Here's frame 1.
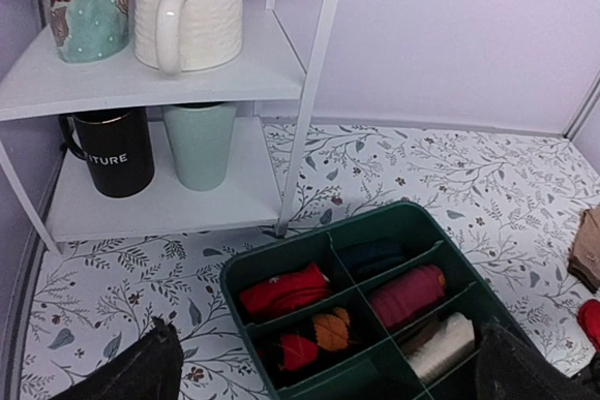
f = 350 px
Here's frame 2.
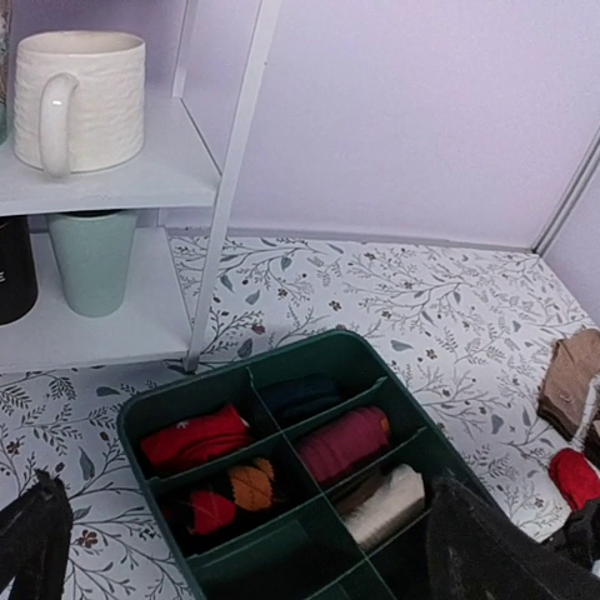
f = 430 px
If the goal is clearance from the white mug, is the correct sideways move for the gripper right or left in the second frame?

right

